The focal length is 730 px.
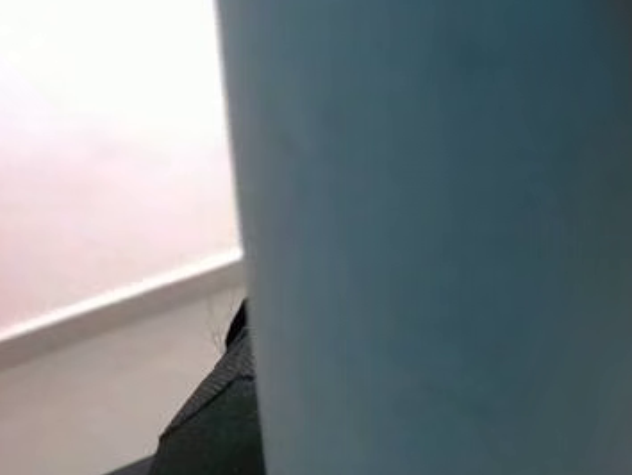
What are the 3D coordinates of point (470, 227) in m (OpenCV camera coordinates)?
(0.009, -0.001, 0.042)

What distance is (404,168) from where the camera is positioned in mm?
42

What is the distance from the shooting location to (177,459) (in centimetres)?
7.3

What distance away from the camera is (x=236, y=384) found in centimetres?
8.2

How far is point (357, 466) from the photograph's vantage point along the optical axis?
5.5 cm

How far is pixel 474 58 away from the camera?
38 mm

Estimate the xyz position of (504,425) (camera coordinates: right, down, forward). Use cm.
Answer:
(1.3, 1.3, 4.9)

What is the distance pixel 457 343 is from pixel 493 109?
0.016 metres

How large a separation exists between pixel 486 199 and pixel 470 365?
1.2cm

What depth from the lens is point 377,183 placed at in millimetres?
43

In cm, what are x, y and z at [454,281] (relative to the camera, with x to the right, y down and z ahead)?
(0.9, 0.3, 4.4)

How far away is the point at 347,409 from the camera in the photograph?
0.174 ft

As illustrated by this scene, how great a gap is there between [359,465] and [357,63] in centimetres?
3.1

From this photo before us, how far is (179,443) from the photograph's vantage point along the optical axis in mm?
75

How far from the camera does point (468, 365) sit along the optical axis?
0.047 meters
